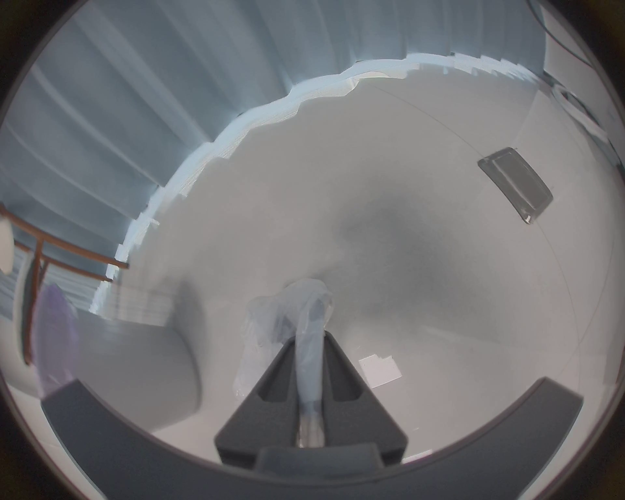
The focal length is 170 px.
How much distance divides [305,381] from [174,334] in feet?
1.047

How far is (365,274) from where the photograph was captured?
7.03 inches

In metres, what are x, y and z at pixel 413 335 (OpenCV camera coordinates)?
(0.100, 0.084, 0.138)

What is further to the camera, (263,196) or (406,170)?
(263,196)

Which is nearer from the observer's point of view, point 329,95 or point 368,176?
point 368,176

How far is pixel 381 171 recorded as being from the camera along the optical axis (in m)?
0.216

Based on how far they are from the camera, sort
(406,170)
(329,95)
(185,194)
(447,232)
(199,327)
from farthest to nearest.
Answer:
(185,194) > (329,95) > (199,327) > (406,170) > (447,232)

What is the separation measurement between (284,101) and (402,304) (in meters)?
0.528

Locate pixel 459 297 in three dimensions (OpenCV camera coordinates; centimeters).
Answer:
(15.2, 4.9, 13.4)

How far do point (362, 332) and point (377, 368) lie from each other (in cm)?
4.0

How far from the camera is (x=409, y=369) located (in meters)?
0.127

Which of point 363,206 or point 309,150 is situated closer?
point 363,206

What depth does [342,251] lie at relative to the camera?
0.652ft

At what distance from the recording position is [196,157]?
444 mm

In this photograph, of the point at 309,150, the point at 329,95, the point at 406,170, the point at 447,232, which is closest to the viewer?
the point at 447,232

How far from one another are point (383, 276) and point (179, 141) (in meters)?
0.652

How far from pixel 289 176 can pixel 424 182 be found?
0.208 meters

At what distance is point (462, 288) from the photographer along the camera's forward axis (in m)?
0.136

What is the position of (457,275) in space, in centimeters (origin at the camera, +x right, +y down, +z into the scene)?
(15.4, 2.7, 14.2)

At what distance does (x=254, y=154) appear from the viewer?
1.107 ft

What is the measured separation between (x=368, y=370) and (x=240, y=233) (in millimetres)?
261

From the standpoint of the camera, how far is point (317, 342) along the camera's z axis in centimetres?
7.5

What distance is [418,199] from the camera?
18.3cm
